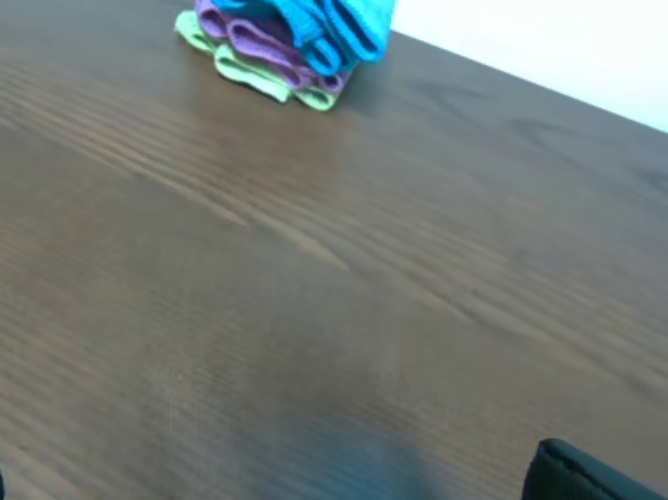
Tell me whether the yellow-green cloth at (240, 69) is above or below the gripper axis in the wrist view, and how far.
up 1.6 cm
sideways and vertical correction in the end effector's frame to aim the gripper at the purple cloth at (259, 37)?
right 0.1 cm, up 4.0 cm
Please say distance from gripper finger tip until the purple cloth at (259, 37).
approximately 35.9 cm
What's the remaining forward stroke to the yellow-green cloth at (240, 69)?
approximately 37.5 cm
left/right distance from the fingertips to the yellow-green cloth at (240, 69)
left 1.3 cm
